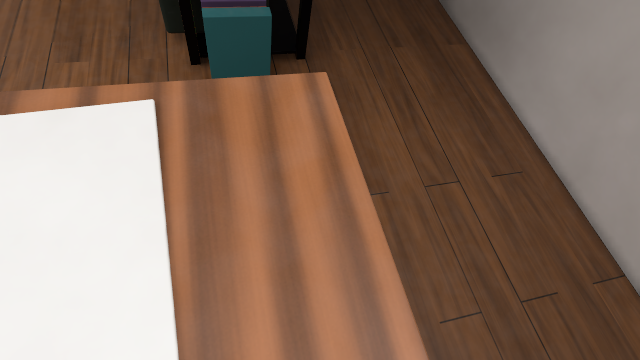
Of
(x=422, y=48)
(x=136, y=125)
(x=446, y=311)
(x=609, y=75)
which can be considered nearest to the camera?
(x=136, y=125)

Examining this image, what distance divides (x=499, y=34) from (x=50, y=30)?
68.34 inches

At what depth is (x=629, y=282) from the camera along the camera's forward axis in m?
1.11

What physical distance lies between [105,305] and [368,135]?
114.4 cm

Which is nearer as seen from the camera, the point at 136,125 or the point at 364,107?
the point at 136,125

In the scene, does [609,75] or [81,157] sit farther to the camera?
[609,75]

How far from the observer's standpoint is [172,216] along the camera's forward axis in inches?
9.25

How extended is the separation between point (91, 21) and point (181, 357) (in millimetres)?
1615

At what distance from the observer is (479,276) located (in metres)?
1.05

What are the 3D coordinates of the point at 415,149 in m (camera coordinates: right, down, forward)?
(0.336, -0.107, 1.277)

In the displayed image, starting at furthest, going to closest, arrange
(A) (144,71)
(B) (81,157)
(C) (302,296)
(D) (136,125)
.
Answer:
(A) (144,71) → (D) (136,125) → (B) (81,157) → (C) (302,296)

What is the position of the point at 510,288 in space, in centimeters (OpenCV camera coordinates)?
(54.8, 31.2, 104.3)

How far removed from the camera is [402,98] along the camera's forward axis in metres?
1.41

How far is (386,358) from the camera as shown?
0.678 ft

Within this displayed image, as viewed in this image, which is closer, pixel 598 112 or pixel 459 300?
pixel 459 300

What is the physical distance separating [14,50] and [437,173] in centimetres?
152.9

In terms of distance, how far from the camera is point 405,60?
1.54 m

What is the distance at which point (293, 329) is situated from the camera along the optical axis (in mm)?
208

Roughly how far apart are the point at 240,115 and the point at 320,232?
4.58 inches

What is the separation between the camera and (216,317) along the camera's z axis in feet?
0.68

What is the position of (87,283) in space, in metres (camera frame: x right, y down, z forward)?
(-0.130, 0.058, 0.203)

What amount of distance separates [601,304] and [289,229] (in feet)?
3.98

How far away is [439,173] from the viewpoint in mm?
1234
